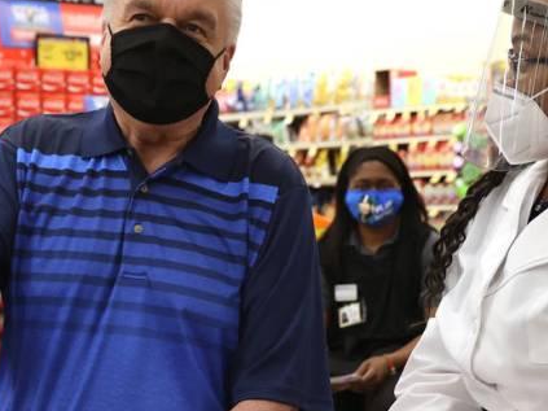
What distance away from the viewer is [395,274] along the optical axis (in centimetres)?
421

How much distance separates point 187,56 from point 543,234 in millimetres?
613

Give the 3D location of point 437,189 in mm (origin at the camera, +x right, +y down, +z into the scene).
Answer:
(1257, -119, 9665)

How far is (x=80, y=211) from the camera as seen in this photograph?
1974 mm

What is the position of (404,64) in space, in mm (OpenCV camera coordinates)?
(1259, -1354, 12135)

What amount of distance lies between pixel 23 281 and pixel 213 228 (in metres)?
0.30

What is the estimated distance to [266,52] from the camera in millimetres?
13412

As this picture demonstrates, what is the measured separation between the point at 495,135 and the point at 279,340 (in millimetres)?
496

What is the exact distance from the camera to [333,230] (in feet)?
14.6

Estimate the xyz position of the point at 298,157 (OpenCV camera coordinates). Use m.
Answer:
(0.21, -0.41, 10.89)

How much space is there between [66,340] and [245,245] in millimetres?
311

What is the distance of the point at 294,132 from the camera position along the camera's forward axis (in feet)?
35.7

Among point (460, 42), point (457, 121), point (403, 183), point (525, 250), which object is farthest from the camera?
point (460, 42)

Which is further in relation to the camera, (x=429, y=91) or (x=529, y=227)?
(x=429, y=91)

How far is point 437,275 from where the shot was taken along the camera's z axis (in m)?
2.19

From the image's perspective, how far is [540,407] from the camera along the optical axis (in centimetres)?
176

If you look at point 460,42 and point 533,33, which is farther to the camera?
point 460,42

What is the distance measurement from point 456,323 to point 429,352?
0.09 metres

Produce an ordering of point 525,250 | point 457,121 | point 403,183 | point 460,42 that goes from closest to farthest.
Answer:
point 525,250 → point 403,183 → point 457,121 → point 460,42

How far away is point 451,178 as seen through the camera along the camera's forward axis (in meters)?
9.62

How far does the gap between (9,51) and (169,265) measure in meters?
5.59

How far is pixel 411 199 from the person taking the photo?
4.40 m

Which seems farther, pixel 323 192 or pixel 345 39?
pixel 345 39
